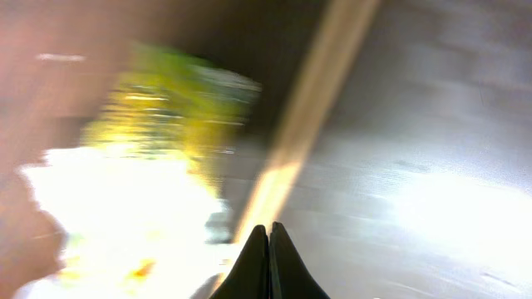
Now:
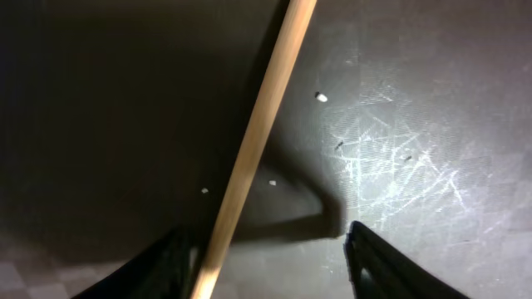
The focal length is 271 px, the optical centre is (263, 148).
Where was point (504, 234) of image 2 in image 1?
out of view
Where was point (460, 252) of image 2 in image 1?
out of view
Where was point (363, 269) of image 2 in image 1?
on the gripper
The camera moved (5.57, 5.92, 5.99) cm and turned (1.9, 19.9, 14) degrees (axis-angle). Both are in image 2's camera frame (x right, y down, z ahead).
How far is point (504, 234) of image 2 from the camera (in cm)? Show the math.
In image 1: out of view, so can't triangulate
Depth by eye ~ 11.2 cm
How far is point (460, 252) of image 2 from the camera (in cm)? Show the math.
In image 1: out of view, so can't triangulate
Depth by eye ~ 11.2 cm
